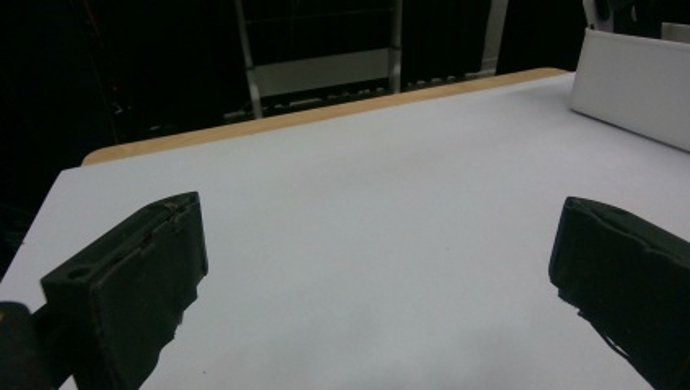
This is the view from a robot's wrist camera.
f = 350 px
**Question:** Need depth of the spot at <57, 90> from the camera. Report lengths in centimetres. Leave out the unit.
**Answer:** 111.4

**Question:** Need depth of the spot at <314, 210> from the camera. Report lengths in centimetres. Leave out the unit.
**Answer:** 29.3

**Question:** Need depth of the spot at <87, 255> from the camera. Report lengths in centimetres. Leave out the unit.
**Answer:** 6.2

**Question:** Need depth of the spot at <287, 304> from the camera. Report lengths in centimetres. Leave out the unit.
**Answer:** 21.3

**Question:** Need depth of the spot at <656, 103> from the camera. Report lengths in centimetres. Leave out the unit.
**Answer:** 35.5

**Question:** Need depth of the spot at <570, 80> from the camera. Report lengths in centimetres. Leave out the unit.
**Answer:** 54.7

